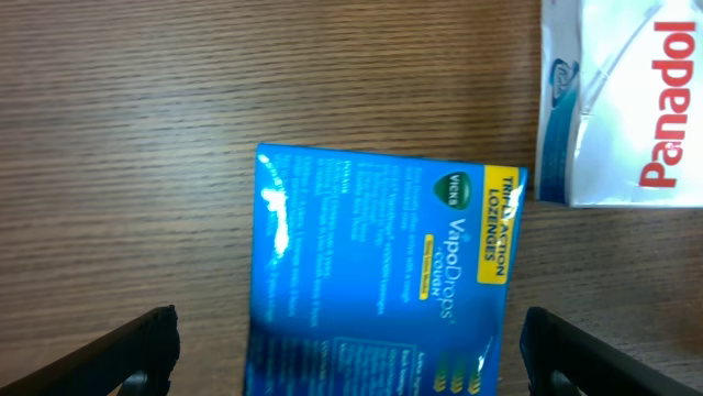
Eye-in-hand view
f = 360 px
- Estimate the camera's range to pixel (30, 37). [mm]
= 134
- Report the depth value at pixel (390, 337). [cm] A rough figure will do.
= 10
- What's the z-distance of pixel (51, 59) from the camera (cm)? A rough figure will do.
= 13
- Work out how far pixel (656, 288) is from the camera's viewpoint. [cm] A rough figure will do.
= 13
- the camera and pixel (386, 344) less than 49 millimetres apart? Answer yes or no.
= No.
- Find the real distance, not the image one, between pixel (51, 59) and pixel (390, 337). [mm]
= 160
